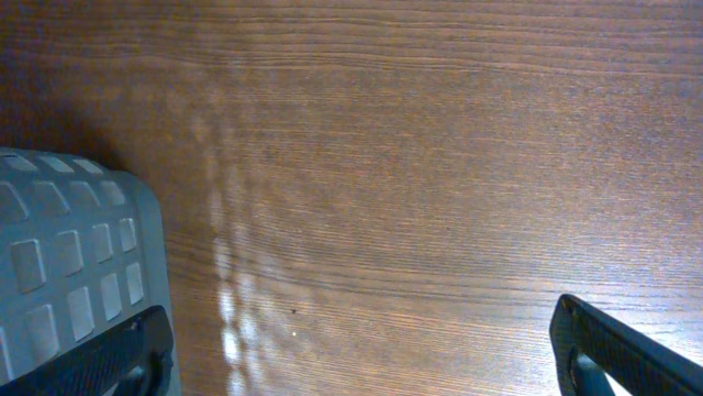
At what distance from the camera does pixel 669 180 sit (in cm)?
22.7

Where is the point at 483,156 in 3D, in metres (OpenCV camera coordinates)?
(0.090, -0.029, 0.243)

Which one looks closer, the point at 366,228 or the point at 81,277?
the point at 81,277

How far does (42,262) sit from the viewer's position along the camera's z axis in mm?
173

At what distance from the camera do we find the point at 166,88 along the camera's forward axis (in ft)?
0.901

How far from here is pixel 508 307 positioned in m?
0.254

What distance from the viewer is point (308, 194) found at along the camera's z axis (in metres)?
0.267

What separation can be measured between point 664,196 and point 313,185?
0.767 ft

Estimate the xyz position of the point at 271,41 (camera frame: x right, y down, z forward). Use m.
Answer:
(-0.058, -0.114, 0.257)

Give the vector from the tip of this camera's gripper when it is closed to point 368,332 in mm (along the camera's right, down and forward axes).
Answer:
(13, 69, 178)

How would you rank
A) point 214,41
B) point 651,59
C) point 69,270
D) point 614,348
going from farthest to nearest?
point 214,41
point 651,59
point 69,270
point 614,348

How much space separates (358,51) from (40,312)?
23.4cm

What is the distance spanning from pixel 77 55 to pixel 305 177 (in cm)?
21.2

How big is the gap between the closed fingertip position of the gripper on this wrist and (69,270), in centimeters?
17.7

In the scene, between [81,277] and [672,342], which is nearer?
[81,277]

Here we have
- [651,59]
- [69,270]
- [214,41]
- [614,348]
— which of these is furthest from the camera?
[214,41]

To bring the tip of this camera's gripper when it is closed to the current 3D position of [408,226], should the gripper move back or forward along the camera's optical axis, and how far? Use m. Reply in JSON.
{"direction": "forward", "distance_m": 0.163}

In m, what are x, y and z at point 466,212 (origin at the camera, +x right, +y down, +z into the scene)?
(0.080, 0.010, 0.250)

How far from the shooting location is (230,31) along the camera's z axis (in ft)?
0.856

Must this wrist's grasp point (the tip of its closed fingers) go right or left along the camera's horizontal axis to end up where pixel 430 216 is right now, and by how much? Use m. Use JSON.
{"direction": "right", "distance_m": 0.056}

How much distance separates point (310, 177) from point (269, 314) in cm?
11.5

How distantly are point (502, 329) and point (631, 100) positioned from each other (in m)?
0.174

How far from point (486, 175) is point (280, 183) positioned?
0.486ft

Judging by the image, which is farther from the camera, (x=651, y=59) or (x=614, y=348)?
(x=651, y=59)

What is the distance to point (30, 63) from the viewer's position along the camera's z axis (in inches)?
11.47

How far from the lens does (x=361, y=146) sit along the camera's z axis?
25.6 centimetres

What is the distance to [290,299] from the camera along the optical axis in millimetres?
280
